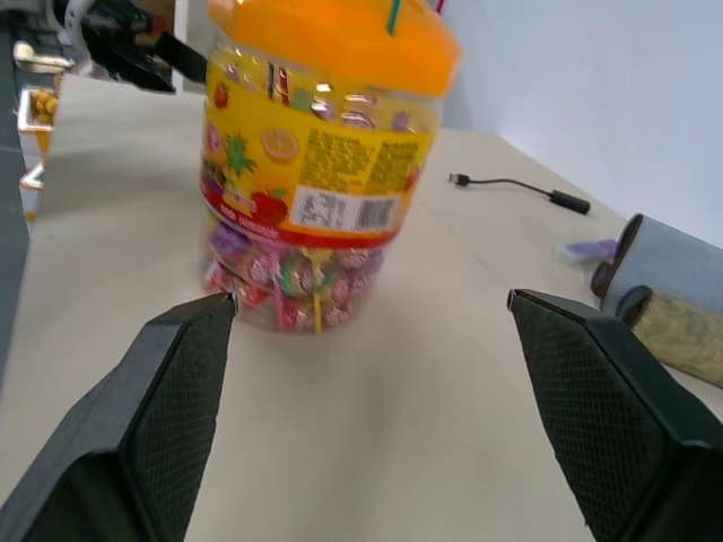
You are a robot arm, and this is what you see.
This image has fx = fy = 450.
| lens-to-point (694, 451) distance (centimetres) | 5.5 |
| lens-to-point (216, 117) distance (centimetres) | 23.8 |
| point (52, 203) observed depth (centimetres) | 37.9 |
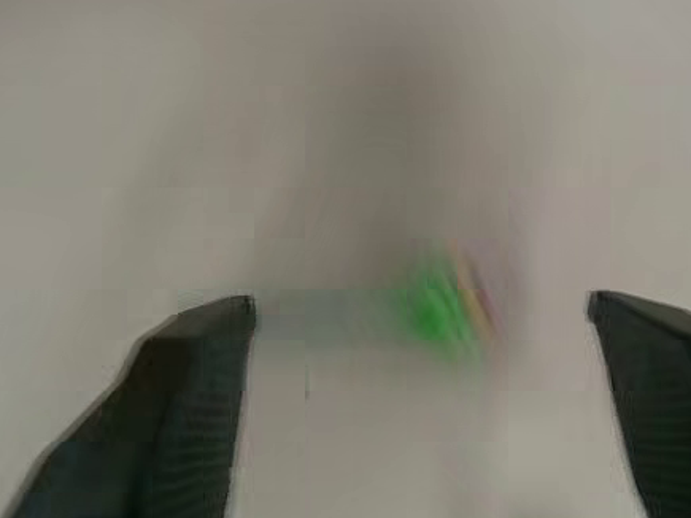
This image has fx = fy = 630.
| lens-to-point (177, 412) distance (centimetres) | 6.7 |
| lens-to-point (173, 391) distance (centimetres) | 6.8 |
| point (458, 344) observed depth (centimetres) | 15.8 |
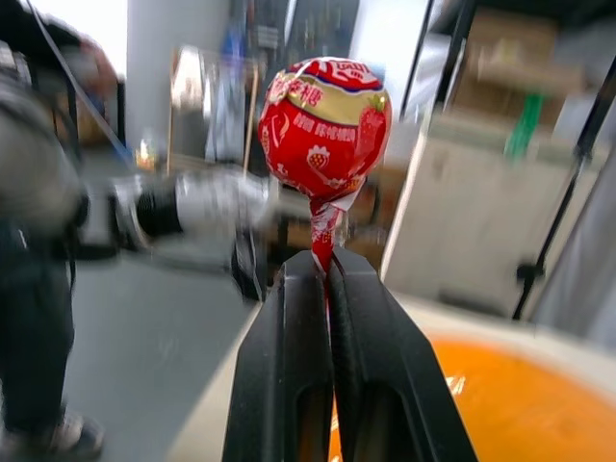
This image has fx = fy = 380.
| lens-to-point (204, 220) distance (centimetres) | 32.8 |
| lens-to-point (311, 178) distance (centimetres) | 8.3 |
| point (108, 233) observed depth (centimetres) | 31.6 |
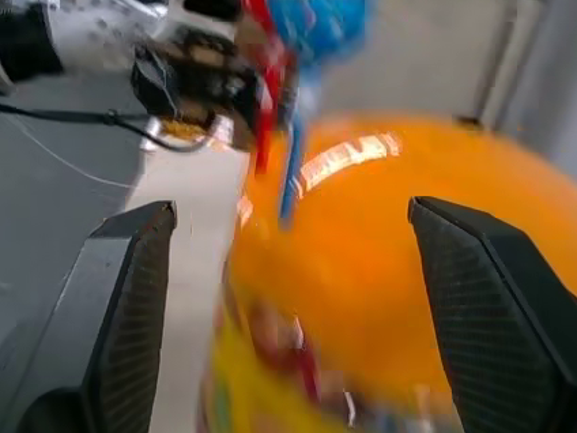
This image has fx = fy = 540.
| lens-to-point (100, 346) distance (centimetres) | 6.1 |
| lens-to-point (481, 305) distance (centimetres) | 7.6 |
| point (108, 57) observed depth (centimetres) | 36.6 |
